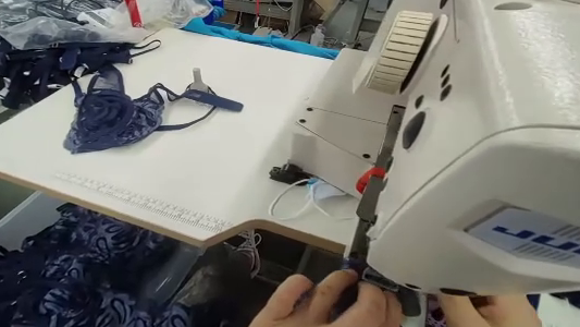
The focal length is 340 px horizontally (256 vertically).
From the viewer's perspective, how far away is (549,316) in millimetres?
430

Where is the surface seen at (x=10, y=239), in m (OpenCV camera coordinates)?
(-0.697, 0.248, 0.838)

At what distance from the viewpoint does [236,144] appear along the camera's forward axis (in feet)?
1.81

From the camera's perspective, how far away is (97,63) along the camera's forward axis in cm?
63.6

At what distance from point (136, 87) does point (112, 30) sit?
0.647ft

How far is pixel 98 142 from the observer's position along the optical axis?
0.51 metres

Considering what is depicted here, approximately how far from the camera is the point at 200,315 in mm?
531

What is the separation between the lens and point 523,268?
14.6cm

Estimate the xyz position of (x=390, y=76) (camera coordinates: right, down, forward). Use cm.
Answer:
(6.2, -7.2, 21.1)

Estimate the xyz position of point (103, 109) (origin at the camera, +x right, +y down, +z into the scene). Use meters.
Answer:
(-0.305, -0.115, 0.526)

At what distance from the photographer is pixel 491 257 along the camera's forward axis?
0.14 m

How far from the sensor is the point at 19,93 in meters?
0.66

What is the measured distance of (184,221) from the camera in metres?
0.45

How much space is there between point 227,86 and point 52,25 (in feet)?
1.16

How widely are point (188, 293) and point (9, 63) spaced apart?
2.252ft
